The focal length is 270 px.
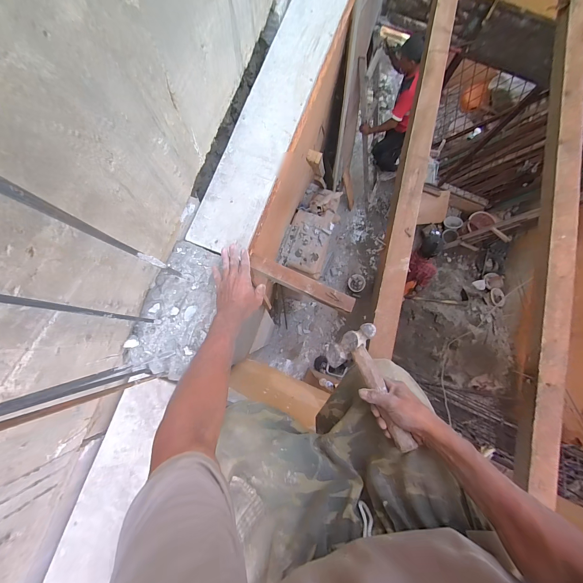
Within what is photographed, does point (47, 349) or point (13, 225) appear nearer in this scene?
point (13, 225)

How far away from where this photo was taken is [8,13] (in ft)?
0.724

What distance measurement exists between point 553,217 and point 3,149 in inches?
43.65

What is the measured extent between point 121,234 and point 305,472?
53.2 cm

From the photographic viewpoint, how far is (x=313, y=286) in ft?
2.309

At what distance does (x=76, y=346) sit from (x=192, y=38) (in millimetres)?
526

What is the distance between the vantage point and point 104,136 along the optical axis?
34.3cm

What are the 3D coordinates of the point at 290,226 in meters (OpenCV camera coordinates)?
(-0.007, -0.641, 2.674)

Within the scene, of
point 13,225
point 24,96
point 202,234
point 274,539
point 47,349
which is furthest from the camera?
point 202,234

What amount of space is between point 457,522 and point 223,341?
446 mm

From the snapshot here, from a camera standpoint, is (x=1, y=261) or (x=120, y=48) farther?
(x=120, y=48)

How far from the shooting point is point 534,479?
0.643m

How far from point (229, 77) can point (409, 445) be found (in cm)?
80.6

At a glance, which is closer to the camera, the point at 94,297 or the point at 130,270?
the point at 94,297

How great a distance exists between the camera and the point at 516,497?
1.124ft

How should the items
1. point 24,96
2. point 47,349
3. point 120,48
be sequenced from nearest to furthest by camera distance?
point 24,96 < point 120,48 < point 47,349

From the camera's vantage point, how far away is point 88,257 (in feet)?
1.271

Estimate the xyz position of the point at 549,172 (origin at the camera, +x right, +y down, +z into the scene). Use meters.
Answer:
(0.754, -0.348, 0.796)

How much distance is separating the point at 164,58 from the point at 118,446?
72.2cm

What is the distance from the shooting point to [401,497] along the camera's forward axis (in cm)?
44.1

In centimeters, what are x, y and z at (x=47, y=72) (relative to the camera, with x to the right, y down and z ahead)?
(-23.3, -20.9, 26.0)

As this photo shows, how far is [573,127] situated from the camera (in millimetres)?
782

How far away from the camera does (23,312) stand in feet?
1.041
